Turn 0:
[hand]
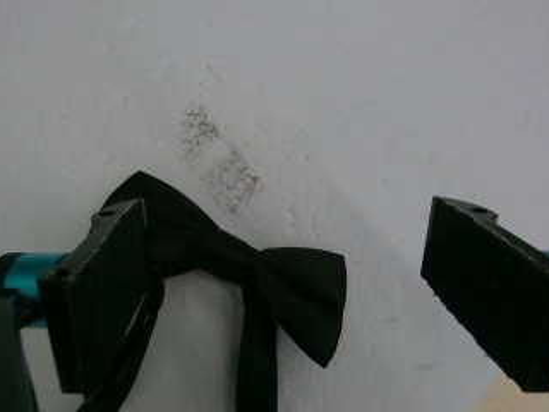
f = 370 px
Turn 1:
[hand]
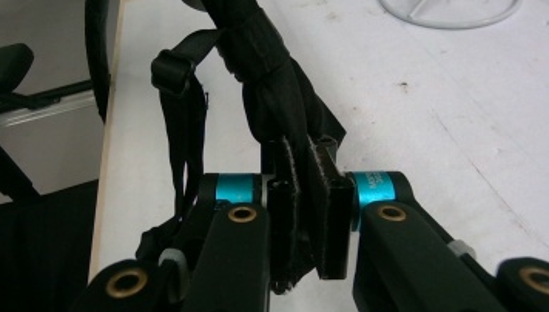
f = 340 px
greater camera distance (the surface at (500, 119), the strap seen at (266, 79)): The surface at (500, 119).
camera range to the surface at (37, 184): 115.1 centimeters.
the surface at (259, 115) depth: 10.0 centimeters.
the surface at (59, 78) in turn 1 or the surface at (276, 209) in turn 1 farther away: The surface at (59, 78) in turn 1.
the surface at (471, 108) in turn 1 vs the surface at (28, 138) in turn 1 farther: The surface at (28, 138) in turn 1.
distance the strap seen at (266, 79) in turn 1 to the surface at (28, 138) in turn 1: 156.7 centimeters.
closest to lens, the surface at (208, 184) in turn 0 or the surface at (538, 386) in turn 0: The surface at (538, 386) in turn 0.
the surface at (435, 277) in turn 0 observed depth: 10.3 centimeters.
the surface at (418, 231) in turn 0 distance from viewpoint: 17.8 centimeters.
